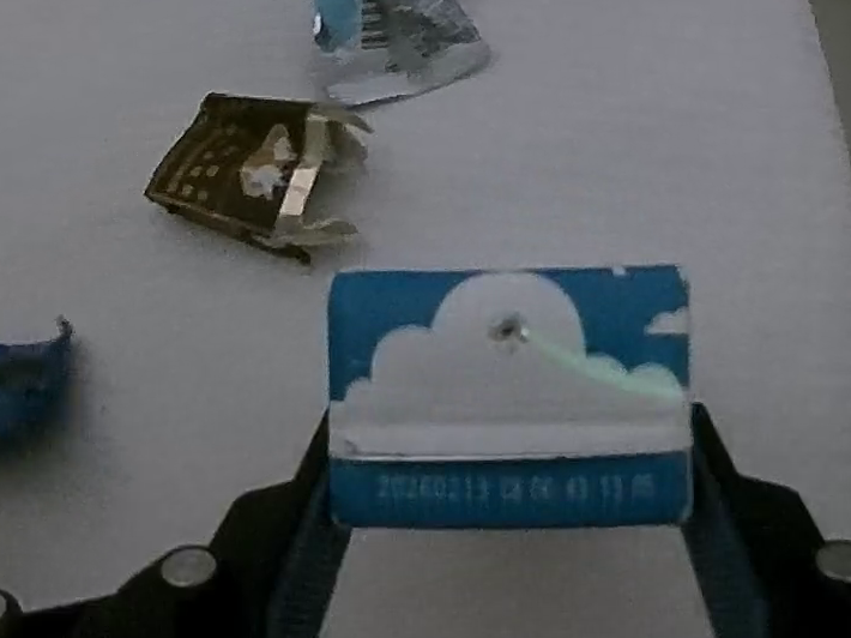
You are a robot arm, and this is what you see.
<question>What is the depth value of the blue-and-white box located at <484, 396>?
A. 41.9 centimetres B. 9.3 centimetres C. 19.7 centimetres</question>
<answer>B.</answer>
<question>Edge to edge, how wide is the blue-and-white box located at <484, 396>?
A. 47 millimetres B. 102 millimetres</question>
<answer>A.</answer>
